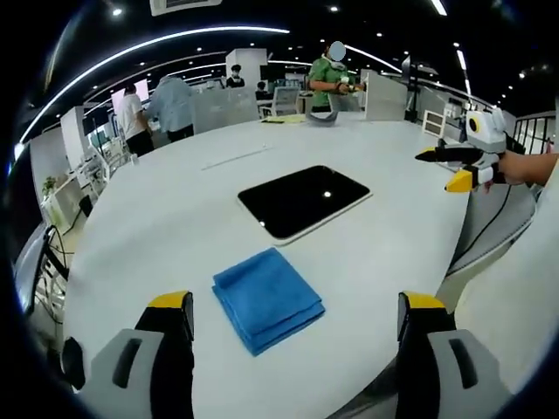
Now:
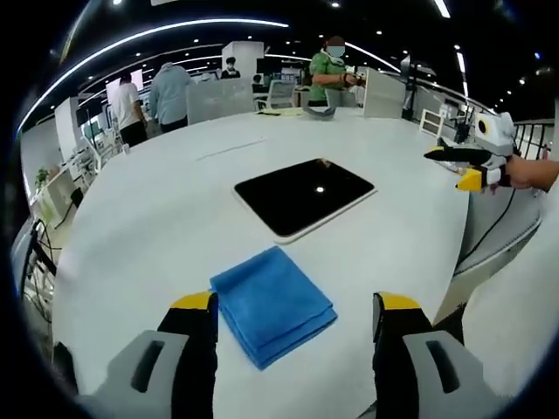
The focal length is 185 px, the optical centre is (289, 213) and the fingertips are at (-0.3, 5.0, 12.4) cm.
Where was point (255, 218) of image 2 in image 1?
[256, 223]
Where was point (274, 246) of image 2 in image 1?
[271, 248]
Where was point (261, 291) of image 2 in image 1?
[257, 288]
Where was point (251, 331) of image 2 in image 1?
[247, 321]
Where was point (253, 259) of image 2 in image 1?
[251, 259]
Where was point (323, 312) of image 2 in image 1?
[312, 306]
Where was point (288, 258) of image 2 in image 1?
[283, 259]
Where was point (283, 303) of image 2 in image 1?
[276, 298]
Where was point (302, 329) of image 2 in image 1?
[292, 321]
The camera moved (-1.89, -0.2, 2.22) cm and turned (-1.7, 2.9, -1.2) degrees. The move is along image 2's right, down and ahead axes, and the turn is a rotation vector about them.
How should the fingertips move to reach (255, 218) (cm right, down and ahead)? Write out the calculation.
Same point in image 1: (256, 223)
Lens distortion: small
Corrected for the turn = (256, 223) rotated by (1.7, -2.9, 1.2) degrees = (246, 217)
Parallax in x = 246 - 255 = -9 px, too small to triangulate
Estimated depth ~ 27.0 cm
Right of the camera = (x - centre x) * depth / focal length = (255 - 289) * 27.0 / 185 = -5.0 cm
Down from the camera = (y - centre y) * depth / focal length = (218 - 213) * 27.0 / 185 = 0.7 cm
From the fingertips = (right, down, depth) - fingertips = (-5.0, 0.7, 27.0) - (-0.3, 5.0, 12.4) = (-4.7, -4.3, 14.6) cm
Between the fingers? no
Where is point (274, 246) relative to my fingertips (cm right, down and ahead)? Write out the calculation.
Same point in image 1: (271, 248)
Lens distortion: small
Corrected for the turn = (271, 248) rotated by (1.7, -2.9, 1.2) degrees = (261, 242)
Parallax in x = 261 - 274 = -13 px
Pixels from centre = 261 - 289 = -28 px
Depth = (focal length * move right - pixels from centre * move ahead) / parallax = (185 * (-1.89) - (-28) * 2.22) / (-13) = (-349.65 - (-62.16)) / (-13) = -287.49 / (-13) = 22.1 cm
Right of the camera = (x - centre x) * depth / focal length = (274 - 289) * 22.1 / 185 = -1.8 cm
Down from the camera = (y - centre y) * depth / focal length = (246 - 213) * 22.1 / 185 = 3.9 cm
From the fingertips = (right, down, depth) - fingertips = (-1.8, 3.9, 22.1) - (-0.3, 5.0, 12.4) = (-1.5, -1.1, 9.7) cm
Between the fingers? no
